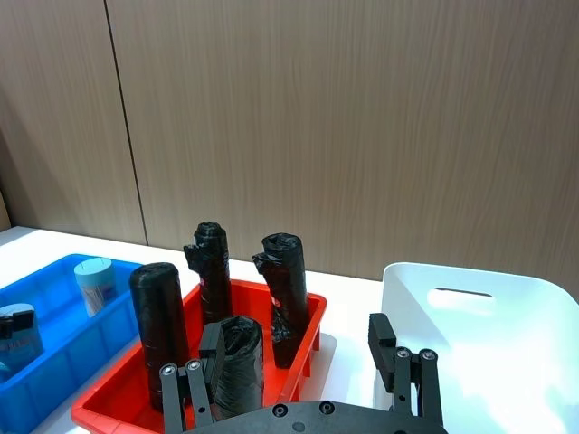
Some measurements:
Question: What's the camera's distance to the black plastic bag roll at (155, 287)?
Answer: About 32.6 cm from the camera.

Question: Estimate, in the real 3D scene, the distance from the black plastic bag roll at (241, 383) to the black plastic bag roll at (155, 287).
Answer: Around 13.3 cm, point to point.

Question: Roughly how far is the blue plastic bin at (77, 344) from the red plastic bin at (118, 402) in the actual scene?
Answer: Estimated: 9.0 cm.

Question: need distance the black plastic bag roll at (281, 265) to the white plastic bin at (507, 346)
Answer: 30.0 cm or so.

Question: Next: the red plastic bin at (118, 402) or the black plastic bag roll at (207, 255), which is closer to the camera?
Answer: That would be the red plastic bin.

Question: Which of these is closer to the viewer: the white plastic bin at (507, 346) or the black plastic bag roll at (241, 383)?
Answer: The black plastic bag roll is in front.

